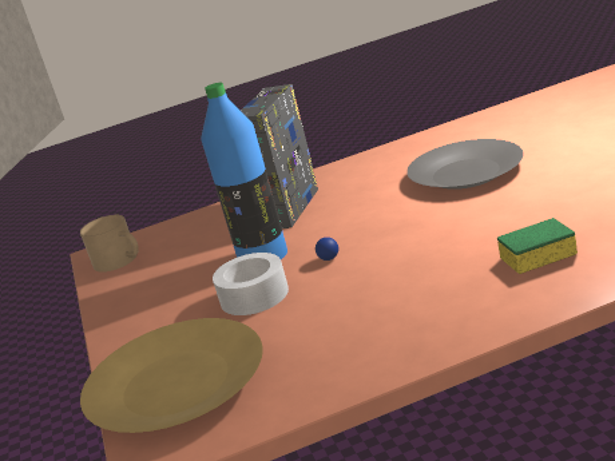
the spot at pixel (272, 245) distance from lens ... 4.8 ft
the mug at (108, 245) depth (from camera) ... 5.2 ft
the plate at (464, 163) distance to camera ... 5.4 ft
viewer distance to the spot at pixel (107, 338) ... 4.5 ft
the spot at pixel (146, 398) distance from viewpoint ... 3.9 ft
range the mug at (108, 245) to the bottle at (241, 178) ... 1.1 ft
